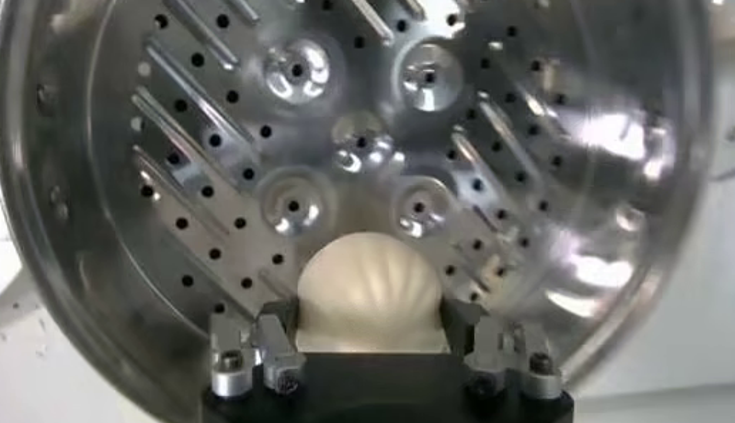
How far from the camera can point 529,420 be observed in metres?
0.14

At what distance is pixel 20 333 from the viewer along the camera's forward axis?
38.1 centimetres

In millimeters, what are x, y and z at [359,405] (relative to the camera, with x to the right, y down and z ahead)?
(-2, 56, 137)

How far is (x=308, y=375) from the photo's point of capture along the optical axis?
15.3 centimetres

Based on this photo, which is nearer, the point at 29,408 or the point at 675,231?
the point at 675,231

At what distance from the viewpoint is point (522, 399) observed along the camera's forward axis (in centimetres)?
14.6

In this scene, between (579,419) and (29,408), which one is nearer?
(29,408)

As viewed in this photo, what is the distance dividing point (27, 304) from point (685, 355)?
645 millimetres

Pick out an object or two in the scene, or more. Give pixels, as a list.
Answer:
- perforated tray [358,148]
- baozi [368,294]

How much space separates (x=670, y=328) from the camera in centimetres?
50.4

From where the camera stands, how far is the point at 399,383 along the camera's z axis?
0.15 metres

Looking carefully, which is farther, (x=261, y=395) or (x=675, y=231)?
(x=675, y=231)

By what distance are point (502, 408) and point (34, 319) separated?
40.1cm

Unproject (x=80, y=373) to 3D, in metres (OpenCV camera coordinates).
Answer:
(-0.252, 0.142, 0.399)

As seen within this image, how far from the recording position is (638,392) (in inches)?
20.35

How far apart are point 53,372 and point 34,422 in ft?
0.17

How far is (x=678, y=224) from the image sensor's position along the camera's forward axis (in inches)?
9.66

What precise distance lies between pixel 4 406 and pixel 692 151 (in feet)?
1.78
